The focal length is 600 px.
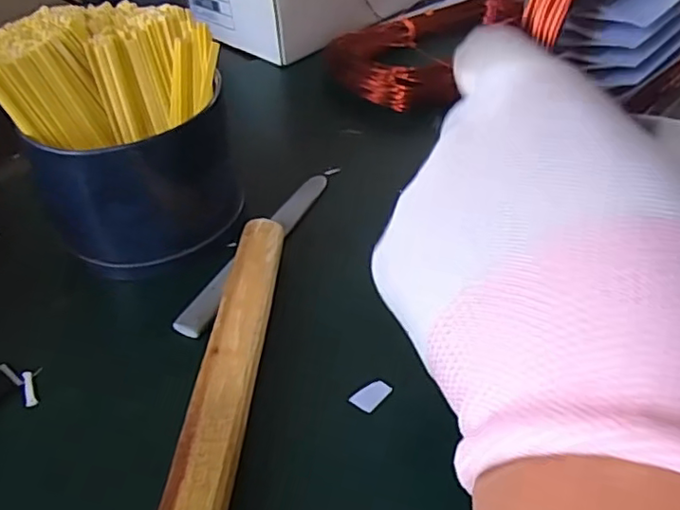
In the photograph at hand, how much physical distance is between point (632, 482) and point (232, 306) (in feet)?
0.58

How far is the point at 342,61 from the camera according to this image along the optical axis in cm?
42.9

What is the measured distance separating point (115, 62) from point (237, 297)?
13.1 cm

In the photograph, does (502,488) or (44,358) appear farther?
(44,358)

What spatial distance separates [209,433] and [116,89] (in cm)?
17.2

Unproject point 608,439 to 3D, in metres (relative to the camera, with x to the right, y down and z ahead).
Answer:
(0.052, 0.035, 0.119)

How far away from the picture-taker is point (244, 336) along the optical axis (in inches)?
9.85

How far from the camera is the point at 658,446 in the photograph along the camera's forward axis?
4.53 inches

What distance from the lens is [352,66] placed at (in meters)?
0.42

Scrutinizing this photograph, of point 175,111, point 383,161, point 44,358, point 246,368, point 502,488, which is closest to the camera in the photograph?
point 502,488

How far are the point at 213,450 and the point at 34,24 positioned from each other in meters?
0.22

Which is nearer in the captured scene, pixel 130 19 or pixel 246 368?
pixel 246 368

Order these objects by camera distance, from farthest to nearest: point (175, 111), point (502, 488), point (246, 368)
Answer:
point (175, 111), point (246, 368), point (502, 488)

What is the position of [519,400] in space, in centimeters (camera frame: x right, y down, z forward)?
(4.0, 3.2, 13.7)

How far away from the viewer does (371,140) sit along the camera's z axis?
0.42 metres

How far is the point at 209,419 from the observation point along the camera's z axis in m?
0.22

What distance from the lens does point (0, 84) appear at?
0.26 meters

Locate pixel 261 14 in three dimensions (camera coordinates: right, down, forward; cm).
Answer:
(-5.9, -18.1, 45.1)

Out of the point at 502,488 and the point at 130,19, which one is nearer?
the point at 502,488

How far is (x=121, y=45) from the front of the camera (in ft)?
0.96

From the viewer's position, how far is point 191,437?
8.51 inches

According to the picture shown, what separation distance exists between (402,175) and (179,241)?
17.3 centimetres
